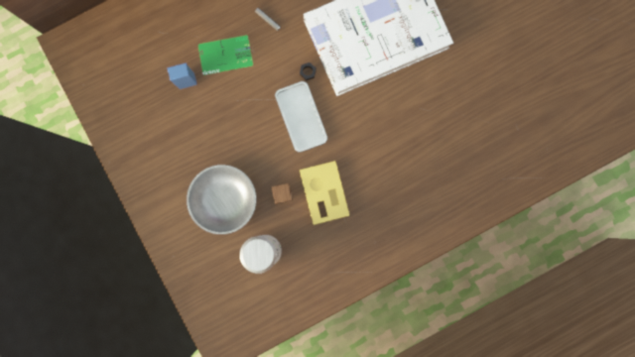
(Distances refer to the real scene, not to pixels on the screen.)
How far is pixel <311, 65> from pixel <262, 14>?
4.8 inches.
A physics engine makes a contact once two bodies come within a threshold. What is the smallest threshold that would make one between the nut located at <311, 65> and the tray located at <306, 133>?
0.2 inches.
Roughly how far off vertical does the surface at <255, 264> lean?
89 deg.
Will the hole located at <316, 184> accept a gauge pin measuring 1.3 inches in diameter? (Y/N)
N.
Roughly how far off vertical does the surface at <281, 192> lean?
90 deg.
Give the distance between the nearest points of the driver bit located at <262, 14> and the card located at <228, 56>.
1.5 inches.
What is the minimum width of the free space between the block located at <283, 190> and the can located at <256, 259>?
2.1 inches.
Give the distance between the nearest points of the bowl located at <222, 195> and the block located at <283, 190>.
1.1 inches.
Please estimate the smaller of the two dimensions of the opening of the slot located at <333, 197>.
0.5 inches.
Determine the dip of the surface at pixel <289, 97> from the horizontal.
0 deg.
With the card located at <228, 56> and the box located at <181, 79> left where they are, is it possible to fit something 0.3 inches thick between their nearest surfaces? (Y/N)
Y.
